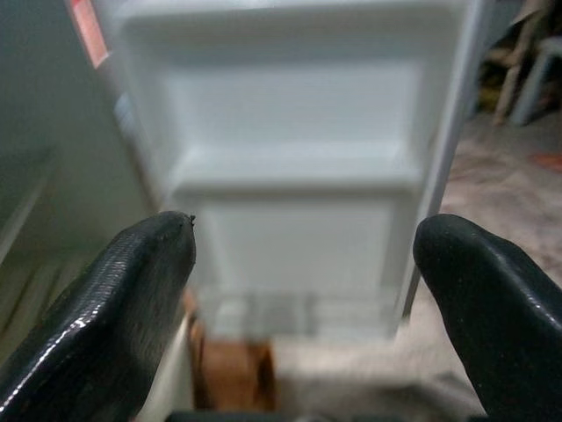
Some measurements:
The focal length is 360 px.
Relative to the camera, point (131, 258) sits at a depth of seven centimetres.
Relative to the camera, point (364, 395) sits at a depth of eighty-three centimetres.
Relative to the camera, point (100, 338) sits at a depth of six centimetres.
